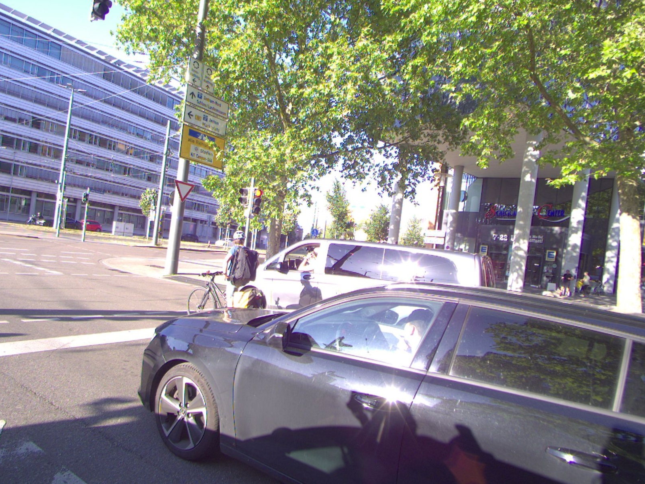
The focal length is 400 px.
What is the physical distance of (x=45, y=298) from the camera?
7.47 meters

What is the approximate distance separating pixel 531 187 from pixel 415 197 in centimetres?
811

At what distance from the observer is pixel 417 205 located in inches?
796

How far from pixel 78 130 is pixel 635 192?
64.4 m

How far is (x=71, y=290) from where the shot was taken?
8.86m

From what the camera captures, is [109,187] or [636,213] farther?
[109,187]

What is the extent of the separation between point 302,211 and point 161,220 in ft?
67.4

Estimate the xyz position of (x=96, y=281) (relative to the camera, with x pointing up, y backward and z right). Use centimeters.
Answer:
(-105, -1070, -627)

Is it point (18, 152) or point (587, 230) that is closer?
point (587, 230)

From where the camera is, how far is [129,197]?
2529 inches

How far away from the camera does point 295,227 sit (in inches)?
2029

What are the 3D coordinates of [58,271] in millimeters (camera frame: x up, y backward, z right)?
(-853, -11726, -8084)

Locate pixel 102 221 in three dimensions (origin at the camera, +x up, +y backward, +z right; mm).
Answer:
(3221, -61961, -35254)

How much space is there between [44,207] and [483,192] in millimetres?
57213

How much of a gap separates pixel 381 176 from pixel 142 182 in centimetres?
5769

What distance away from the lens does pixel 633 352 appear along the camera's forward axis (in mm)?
1759

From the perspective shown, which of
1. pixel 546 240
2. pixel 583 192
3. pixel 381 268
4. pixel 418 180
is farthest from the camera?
pixel 546 240

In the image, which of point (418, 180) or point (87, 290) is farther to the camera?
point (418, 180)

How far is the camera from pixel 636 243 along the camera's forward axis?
11691mm

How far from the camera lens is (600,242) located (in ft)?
112

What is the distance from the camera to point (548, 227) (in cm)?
3194

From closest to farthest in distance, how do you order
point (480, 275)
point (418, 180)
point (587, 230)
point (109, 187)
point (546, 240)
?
point (480, 275) < point (418, 180) < point (546, 240) < point (587, 230) < point (109, 187)

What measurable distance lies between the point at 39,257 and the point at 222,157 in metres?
8.05
